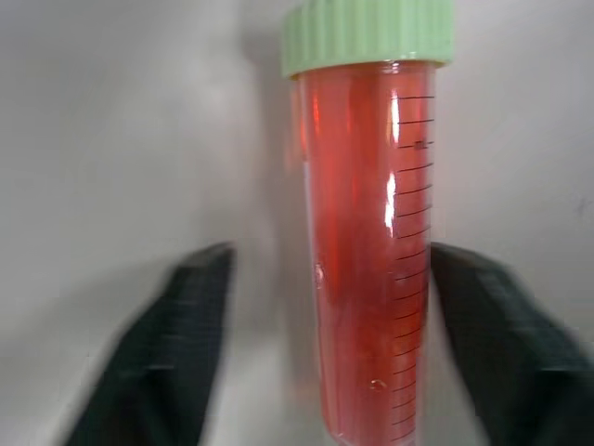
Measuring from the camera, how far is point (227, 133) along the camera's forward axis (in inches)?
3.89

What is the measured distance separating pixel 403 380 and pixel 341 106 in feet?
0.229

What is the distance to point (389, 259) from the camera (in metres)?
0.083

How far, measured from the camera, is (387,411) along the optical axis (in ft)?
0.315

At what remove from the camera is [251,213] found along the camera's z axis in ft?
0.340

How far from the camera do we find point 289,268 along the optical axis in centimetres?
10.8

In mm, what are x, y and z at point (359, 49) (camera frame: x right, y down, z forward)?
(12, -32, 67)

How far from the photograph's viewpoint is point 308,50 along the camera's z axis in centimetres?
7.1

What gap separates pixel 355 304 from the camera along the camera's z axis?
0.087 meters

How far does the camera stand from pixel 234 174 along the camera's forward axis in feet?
0.332

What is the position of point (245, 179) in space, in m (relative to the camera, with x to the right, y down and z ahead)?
(-0.014, -0.012, 0.102)

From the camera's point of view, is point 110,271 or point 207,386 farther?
point 110,271

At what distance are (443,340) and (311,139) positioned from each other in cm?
7.5

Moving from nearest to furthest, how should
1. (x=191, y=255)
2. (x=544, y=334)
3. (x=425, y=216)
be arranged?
1. (x=544, y=334)
2. (x=425, y=216)
3. (x=191, y=255)

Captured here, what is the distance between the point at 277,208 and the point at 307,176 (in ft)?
0.066

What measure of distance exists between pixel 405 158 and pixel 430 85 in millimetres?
17

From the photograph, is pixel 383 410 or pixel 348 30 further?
pixel 383 410

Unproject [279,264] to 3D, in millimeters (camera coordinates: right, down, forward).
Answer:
(-5, 12, 107)

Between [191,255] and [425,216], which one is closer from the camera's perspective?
[425,216]

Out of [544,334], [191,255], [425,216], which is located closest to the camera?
[544,334]

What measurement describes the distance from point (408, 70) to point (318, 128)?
0.84 inches

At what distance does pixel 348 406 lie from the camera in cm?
9.8
